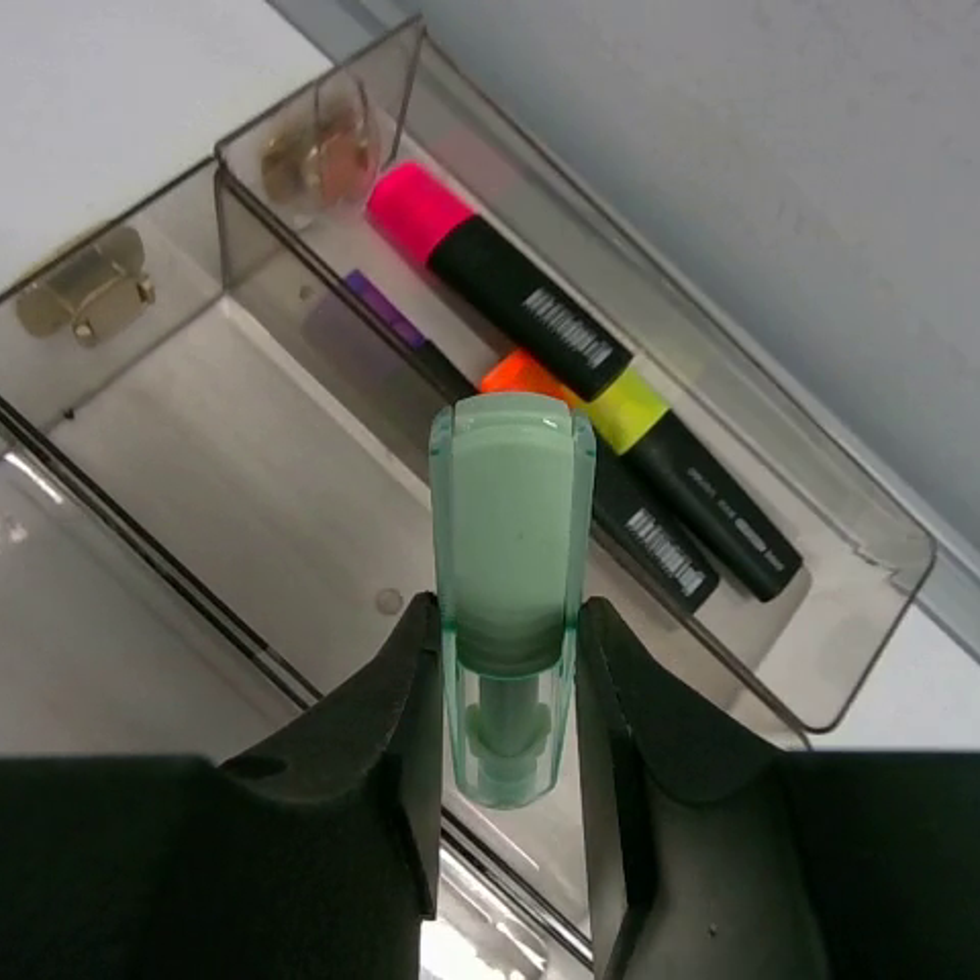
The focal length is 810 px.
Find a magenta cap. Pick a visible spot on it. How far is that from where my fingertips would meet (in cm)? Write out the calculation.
Where the fingertips would meet: at (514, 616), depth ≈ 14.9 cm
Magenta cap: at (413, 205), depth ≈ 26.7 cm
Forward = object depth - fingertip depth = 26.7 - 14.9 = 11.8 cm
Right of the fingertips ≈ -3.6 cm
Down from the fingertips ≈ -12.0 cm
Straight-line distance = √(forward² + right² + down²) = √(11.8² + (-3.6)² + (-12.0)²) = 17.2 cm
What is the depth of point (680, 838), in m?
0.05
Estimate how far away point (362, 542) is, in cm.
25.1
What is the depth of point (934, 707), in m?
0.30
